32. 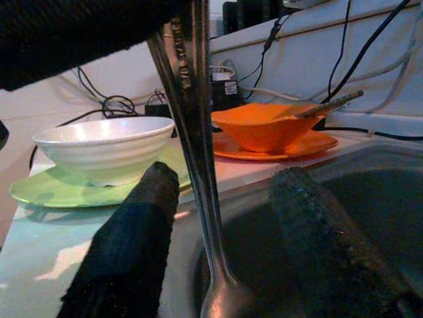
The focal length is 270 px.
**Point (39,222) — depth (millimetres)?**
267 mm.

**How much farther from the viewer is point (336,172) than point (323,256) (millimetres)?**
271 mm.

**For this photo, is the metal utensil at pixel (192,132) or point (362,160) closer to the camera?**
The metal utensil at pixel (192,132).

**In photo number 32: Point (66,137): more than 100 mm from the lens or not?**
Yes.

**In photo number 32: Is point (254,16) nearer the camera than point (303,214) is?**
No.

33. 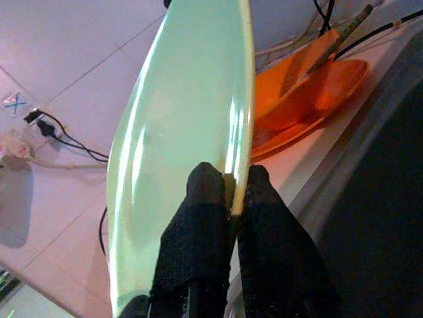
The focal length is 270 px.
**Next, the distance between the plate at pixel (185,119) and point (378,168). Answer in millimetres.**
190 mm.

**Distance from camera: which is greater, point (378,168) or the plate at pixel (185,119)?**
Point (378,168).

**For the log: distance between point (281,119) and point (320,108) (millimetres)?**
56 mm.

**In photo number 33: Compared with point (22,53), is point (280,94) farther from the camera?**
No.

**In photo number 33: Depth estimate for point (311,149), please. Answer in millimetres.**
299 mm.

